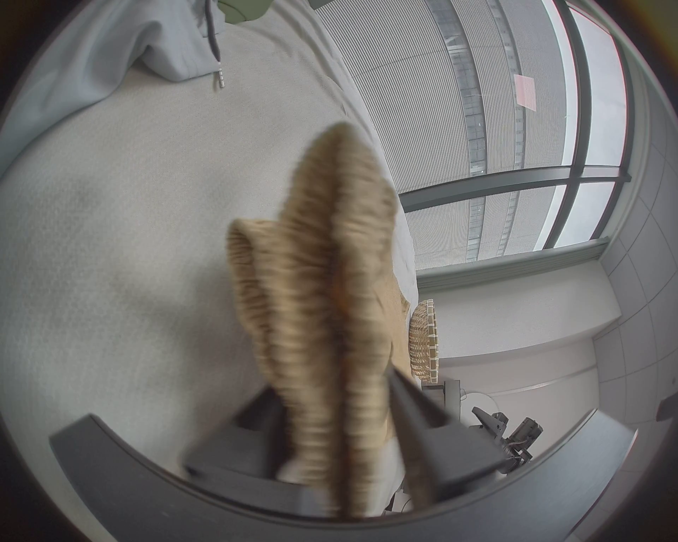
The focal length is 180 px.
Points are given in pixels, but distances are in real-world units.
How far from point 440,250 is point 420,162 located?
862 mm

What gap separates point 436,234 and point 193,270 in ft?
5.574

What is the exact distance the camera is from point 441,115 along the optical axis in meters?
0.798

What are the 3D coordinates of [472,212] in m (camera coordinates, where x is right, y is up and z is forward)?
(1.066, 0.476, 1.225)

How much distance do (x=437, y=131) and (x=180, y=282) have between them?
1391mm

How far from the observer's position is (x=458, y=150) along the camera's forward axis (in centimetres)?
95.8

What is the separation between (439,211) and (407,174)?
382 millimetres

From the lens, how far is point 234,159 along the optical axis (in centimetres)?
8.2

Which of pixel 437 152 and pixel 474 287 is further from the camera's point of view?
pixel 474 287

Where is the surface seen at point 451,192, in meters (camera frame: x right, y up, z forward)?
(0.816, 0.573, 1.138)

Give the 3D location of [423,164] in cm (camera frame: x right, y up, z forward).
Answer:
(58.6, 74.7, 109.4)

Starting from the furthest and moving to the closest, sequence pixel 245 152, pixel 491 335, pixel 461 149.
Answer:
pixel 491 335 > pixel 461 149 > pixel 245 152

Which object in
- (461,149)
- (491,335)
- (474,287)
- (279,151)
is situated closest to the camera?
(279,151)

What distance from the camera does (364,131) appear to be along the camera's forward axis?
0.403 metres

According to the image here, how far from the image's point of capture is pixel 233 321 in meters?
0.074

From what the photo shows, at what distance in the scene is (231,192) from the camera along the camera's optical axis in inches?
3.18

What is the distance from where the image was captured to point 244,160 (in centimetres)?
8.9

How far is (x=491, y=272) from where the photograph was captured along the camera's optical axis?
1.536 metres

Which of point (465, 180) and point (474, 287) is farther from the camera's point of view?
point (474, 287)

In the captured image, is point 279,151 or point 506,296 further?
point 506,296

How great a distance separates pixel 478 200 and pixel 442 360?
1558 millimetres

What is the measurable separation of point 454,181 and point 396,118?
2.128 feet

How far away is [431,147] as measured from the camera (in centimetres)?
98.4
